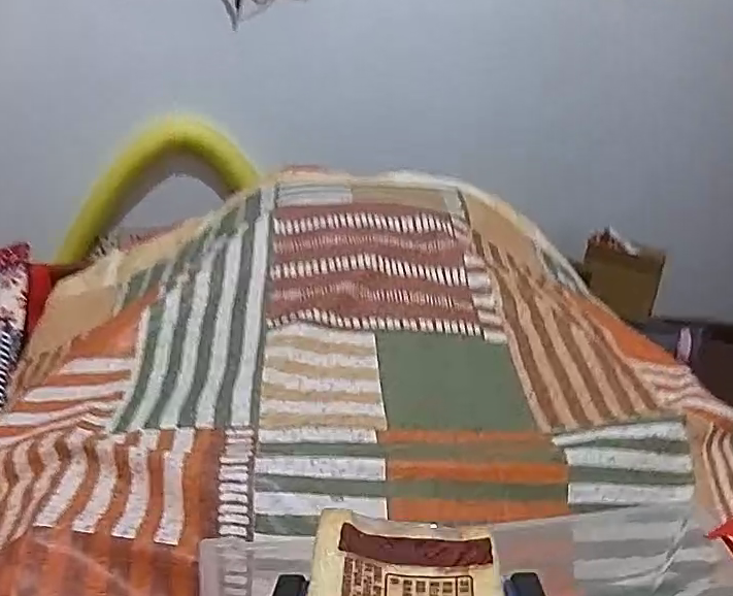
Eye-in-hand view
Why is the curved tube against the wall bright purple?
The curved tube against the wall is yellow-green, not purple.

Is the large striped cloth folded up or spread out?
Spread out

Compare the surface at (390, 54) with the surface at (555, 462): which one is closer to the camera?
The surface at (555, 462).

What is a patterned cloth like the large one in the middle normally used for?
Covering a bed

